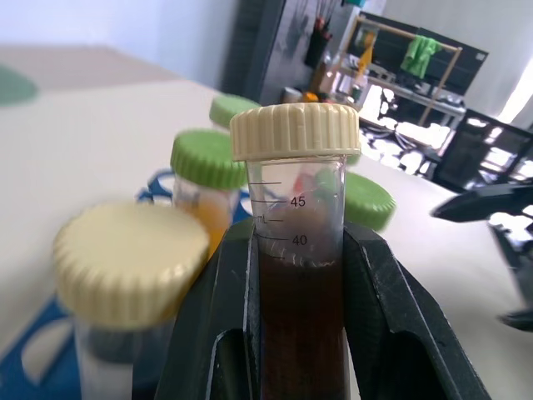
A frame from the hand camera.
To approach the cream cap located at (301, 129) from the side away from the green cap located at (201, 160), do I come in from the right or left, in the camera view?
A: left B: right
B: right
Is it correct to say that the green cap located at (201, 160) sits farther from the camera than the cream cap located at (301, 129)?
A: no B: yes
B: yes
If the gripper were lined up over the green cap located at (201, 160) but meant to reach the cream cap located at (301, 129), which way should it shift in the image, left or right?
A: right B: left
A: right
